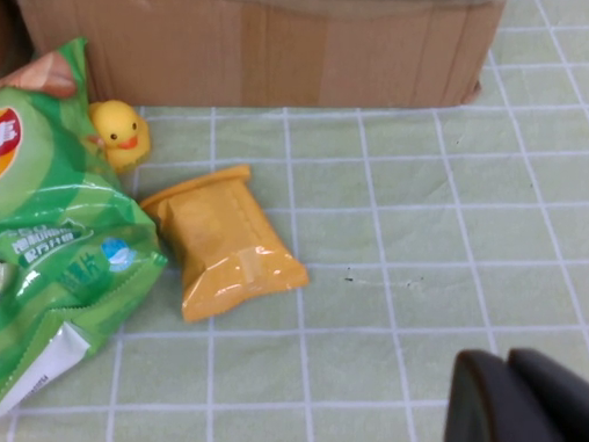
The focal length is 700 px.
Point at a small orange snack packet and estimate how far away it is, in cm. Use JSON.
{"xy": [234, 261], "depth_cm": 36.9}
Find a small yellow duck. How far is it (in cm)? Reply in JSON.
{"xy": [124, 139], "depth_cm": 41.9}
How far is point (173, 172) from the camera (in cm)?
43.9
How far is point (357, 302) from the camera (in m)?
0.380
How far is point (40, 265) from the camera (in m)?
0.321
